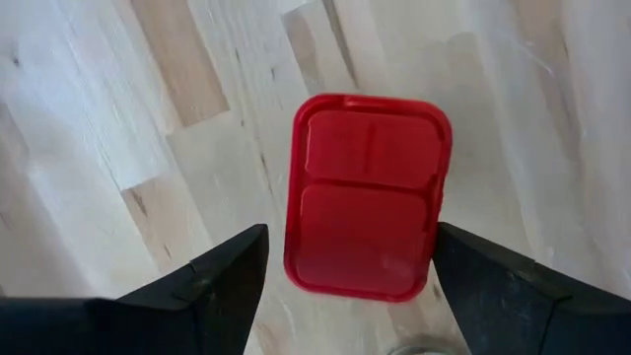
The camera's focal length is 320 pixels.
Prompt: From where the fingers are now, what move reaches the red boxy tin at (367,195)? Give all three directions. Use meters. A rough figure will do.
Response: 0.00 meters to the right, 0.02 meters up, 0.01 meters back

